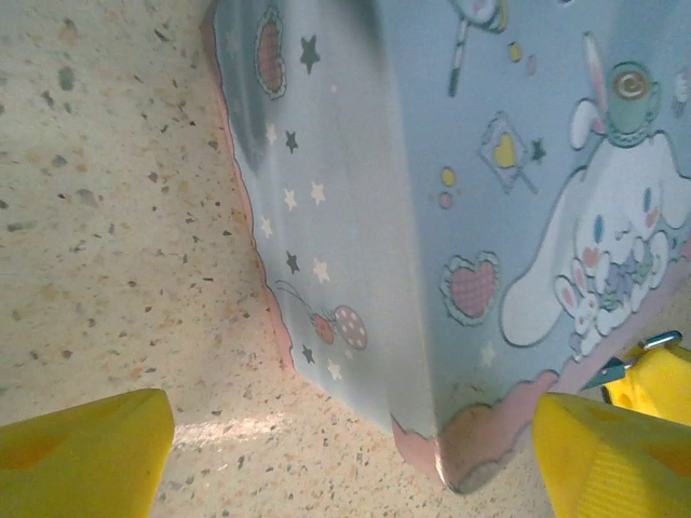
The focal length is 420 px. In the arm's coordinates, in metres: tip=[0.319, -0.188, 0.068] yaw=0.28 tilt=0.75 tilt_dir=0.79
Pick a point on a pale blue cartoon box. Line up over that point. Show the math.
Pale blue cartoon box: pixel (464, 169)
Where the gripper would land: (241, 345)
Offset right in the image ~ 0.013 m
Offset up in the image ~ 0.051 m
Image right, in the arm's axes = (cos(yaw), sin(yaw)) = (cos(0.28), sin(0.28)) = (0.961, 0.276)
Image up, in the arm's axes = (-sin(yaw), cos(yaw)) = (-0.276, 0.961)
Move = offset right * image right + offset up * image up = 0.013 * (0.961, 0.276) + 0.051 * (-0.276, 0.961) = (-0.002, 0.053) m
New position = tip + move = (0.319, -0.188) + (-0.002, 0.053) = (0.317, -0.135) m
Distance to move = sqrt((-0.002)**2 + 0.053**2) = 0.053 m
Already lined up (within 0.02 m)? 0.053 >= 0.02, so no
